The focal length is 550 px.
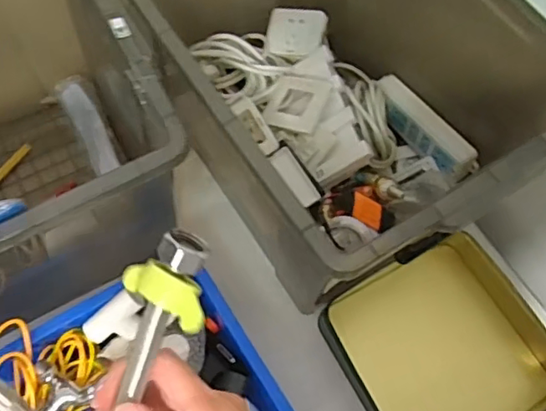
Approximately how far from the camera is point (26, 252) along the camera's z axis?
2.254 ft

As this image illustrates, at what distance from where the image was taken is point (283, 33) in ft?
2.793

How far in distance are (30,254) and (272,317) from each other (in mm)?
320

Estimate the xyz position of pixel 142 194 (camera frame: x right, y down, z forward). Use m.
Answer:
(-0.157, -0.014, 0.659)

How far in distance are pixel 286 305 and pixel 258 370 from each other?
116 millimetres

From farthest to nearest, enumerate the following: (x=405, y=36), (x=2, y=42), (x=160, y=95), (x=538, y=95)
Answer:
1. (x=405, y=36)
2. (x=2, y=42)
3. (x=538, y=95)
4. (x=160, y=95)

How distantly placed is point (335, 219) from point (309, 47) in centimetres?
26.5

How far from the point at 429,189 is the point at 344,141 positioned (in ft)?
0.426

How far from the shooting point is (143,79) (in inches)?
20.54

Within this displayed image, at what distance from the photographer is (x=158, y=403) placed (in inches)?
11.98

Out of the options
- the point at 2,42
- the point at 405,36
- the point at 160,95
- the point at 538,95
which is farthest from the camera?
the point at 405,36

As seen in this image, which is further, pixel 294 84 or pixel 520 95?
pixel 294 84

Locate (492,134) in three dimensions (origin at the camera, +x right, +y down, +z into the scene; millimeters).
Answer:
(288, -94, 718)

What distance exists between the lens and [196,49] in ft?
2.652

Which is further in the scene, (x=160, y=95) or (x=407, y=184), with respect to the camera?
(x=407, y=184)

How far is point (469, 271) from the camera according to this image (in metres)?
0.781

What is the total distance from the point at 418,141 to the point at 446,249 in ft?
0.528

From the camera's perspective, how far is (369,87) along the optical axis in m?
0.760

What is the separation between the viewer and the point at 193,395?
0.959 ft

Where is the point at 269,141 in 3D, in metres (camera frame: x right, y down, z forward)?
(-0.005, -0.086, 0.735)

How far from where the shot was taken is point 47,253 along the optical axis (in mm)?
688

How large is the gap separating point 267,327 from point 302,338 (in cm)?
4.8
